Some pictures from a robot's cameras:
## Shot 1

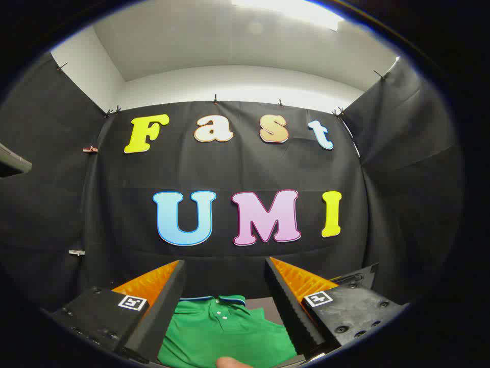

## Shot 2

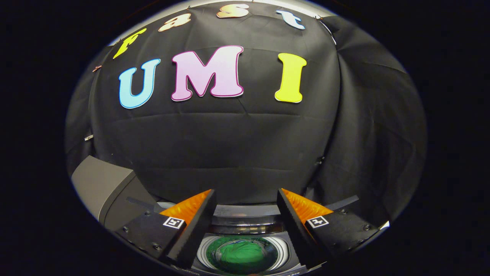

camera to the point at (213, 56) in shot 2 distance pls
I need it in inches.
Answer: Roughly 16.4 inches.
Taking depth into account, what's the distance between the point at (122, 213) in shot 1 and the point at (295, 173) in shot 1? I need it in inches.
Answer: Roughly 38.1 inches.
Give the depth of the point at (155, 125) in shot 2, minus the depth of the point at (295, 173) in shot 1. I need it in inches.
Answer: -15.2 inches.
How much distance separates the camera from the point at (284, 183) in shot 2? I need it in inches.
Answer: Roughly 33.1 inches.
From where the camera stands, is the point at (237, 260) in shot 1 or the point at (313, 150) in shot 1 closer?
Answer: The point at (237, 260) in shot 1.
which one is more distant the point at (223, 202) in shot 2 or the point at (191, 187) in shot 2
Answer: The point at (223, 202) in shot 2.
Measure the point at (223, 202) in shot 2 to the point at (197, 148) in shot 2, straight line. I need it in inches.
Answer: Roughly 21.8 inches.
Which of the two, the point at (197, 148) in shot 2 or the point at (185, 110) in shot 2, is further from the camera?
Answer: The point at (197, 148) in shot 2.
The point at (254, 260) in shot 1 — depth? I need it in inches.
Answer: Roughly 29.3 inches.
